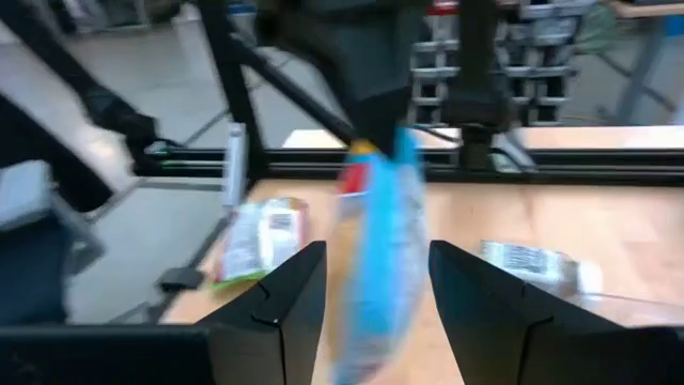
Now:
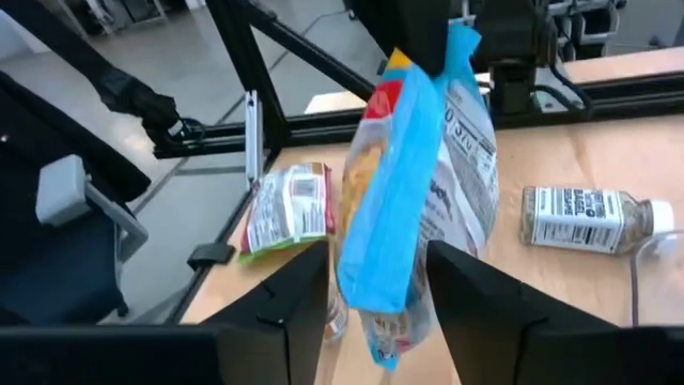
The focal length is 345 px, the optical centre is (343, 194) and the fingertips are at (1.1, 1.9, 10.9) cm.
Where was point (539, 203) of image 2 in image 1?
[488, 256]
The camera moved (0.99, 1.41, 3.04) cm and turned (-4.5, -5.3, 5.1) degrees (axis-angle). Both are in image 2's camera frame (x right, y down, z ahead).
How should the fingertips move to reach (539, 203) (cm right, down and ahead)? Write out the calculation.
Match in image 1: (488, 256)
Lens distortion: small
Without the rotation = (488, 256) rotated by (4.5, 5.3, -5.1) degrees = (530, 216)
Shift in y = 216 − 203 = 13 px
Pixels from centre = 216 − 194 = 22 px
Depth = (focal length × move down − pixels from centre × move ahead) / shift = (345 × 1.41 − 22 × 3.04) / 13 = (486.45 − 66.88) / 13 = 419.57 / 13 = 32.3 cm
Right of the camera = (x − centre x) × depth / focal length = (539 − 343) × 32.3 / 345 = 18.4 cm
Down from the camera = (y − centre y) × depth / focal length = (203 − 194) × 32.3 / 345 = 0.8 cm
Offset = (right, down, depth) − fingertips = (18.4, 0.8, 32.3) − (1.1, 1.9, 10.9) = (17.3, -1.1, 21.4) cm
Would closing now pinch that exact spot? no
